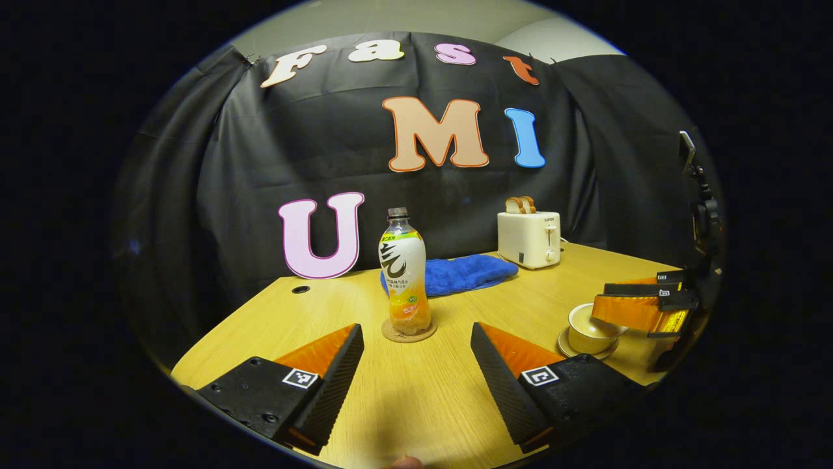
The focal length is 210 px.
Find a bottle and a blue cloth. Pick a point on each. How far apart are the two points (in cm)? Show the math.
Bottle: at (400, 245), depth ≈ 23.7 cm
Blue cloth: at (472, 272), depth ≈ 45.5 cm
Gap in the image plane ≈ 16.7 cm
Depth gap = 45.5 − 23.7 = 21.8 cm
Distance = √(gap in the image plane² + depth gap²) = √(16.7² + 21.8²) = 27.5 cm
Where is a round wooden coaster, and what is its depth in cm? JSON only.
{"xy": [392, 334], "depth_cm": 26.9}
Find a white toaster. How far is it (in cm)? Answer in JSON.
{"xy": [528, 230], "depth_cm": 46.2}
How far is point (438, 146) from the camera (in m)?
0.59
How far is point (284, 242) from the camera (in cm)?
54.6
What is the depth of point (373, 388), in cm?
16.2
